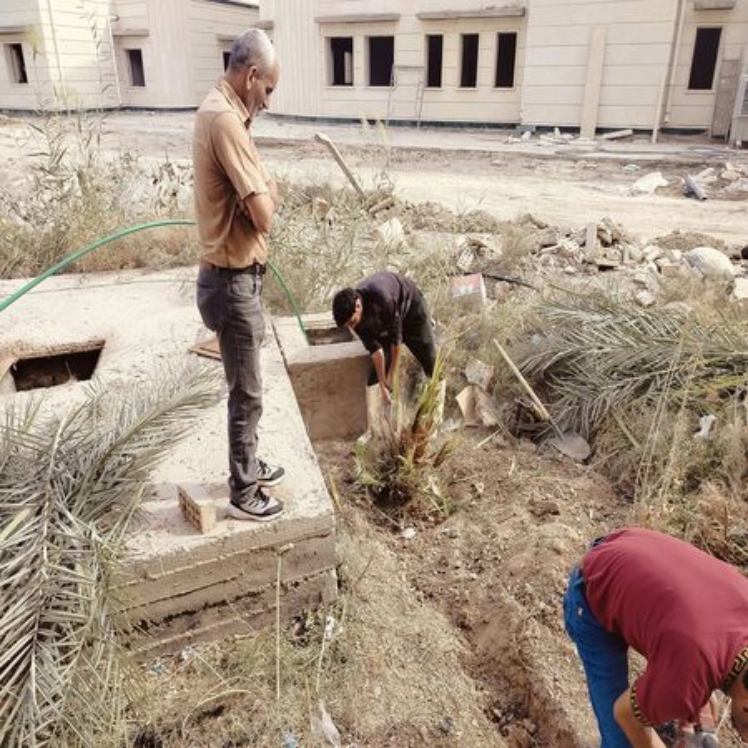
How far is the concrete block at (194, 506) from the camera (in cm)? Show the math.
Opposite edges: (187, 484), (205, 533)
Real size ≈ 18.9 cm
Size in the image = √((205 - 187)² + (533 - 484)²) = 52 px
Focal length ≈ 650 px
Depth = focal length × real size / size in the image = 650 × 18.9 / 52 = 236.2 cm
